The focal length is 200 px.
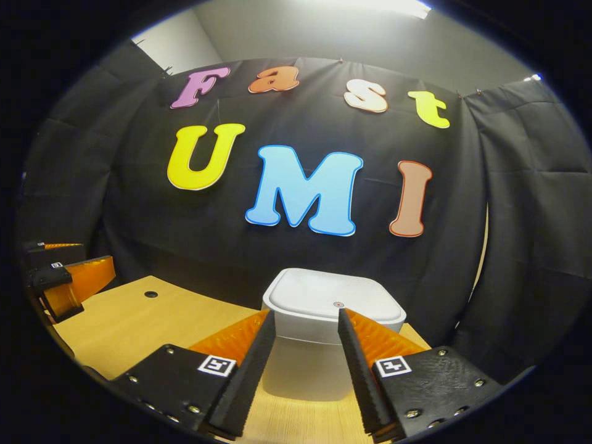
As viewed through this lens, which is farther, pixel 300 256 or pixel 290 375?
pixel 300 256

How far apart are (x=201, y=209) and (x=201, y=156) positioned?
0.22 meters

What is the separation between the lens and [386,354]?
0.241ft

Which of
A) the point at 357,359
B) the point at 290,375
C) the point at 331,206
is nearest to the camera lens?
the point at 357,359

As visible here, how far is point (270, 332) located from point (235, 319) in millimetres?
523

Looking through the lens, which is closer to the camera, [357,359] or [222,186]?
[357,359]

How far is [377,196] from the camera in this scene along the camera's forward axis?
57.9 centimetres

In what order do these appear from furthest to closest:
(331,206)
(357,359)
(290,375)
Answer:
1. (331,206)
2. (290,375)
3. (357,359)

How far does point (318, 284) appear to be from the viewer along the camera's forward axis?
301 millimetres

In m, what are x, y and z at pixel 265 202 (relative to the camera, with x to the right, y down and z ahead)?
(-0.094, -0.068, 0.594)

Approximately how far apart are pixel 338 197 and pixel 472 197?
1.787ft

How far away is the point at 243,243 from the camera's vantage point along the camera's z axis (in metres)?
0.61

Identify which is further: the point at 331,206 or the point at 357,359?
the point at 331,206

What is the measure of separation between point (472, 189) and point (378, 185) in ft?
1.35

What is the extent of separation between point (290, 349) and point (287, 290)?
0.309 feet

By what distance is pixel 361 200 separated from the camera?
1.902 feet

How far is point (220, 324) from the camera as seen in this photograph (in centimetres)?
49.5

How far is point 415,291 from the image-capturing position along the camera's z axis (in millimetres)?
596

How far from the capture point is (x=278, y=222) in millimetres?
595

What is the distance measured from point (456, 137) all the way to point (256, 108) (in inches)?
32.62

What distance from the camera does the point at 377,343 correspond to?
0.09 m

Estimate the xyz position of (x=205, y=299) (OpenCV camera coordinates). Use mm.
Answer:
(-350, 326, 629)

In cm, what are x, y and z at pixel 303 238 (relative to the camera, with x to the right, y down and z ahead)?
(2.2, 5.7, 59.5)
